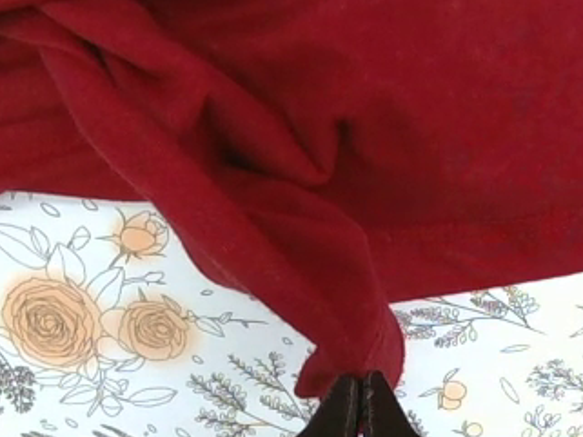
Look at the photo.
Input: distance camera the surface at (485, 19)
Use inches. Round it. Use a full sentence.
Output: The surface at (485, 19) appears at a camera distance of 8 in.
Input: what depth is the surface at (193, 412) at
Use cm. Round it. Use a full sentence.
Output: The camera sees the surface at (193, 412) at a depth of 29 cm.
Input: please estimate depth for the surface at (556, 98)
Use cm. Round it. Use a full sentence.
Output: The surface at (556, 98) sits 22 cm from the camera.
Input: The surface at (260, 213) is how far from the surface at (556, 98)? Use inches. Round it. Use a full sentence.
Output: distance from the surface at (556, 98) to the surface at (260, 213) is roughly 4 in
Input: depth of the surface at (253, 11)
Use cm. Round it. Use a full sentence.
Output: The camera is separated from the surface at (253, 11) by 22 cm.
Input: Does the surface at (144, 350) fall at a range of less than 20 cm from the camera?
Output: No
